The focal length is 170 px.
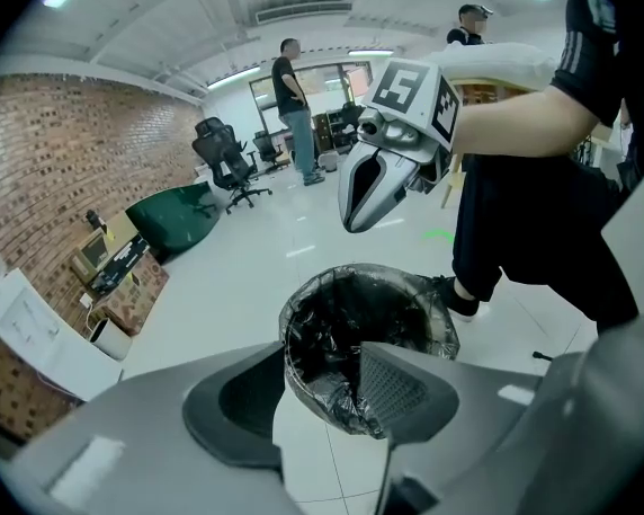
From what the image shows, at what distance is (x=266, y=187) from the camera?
8.633ft

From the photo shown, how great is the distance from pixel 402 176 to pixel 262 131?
4.872m

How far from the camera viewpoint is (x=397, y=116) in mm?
128

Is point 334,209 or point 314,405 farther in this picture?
point 334,209

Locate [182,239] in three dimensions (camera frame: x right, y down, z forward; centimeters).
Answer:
(-142.3, -19.4, 145.0)

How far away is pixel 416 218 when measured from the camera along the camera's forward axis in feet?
3.358

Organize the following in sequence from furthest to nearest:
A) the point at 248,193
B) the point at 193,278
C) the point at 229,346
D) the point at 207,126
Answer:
1. the point at 248,193
2. the point at 207,126
3. the point at 193,278
4. the point at 229,346

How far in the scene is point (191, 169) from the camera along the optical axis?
96.53 inches

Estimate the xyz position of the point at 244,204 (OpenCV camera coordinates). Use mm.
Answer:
(-1079, -750, 2215)

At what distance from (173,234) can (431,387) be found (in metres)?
2.022

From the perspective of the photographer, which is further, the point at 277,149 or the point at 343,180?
the point at 277,149

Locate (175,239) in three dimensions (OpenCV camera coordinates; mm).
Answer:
(-1479, -192, 1392)

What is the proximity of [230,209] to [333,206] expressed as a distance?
1.691m

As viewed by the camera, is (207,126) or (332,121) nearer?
(207,126)

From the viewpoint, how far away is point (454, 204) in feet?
3.478

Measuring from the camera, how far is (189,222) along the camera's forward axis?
4.796ft

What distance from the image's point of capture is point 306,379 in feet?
0.722

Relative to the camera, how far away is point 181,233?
1.418 m

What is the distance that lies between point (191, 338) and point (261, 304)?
1.344 ft

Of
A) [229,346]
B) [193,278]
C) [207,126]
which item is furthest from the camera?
[207,126]

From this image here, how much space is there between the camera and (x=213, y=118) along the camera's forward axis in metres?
1.339

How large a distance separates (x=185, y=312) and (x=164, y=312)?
0.236 metres

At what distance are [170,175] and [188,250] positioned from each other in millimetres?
1463
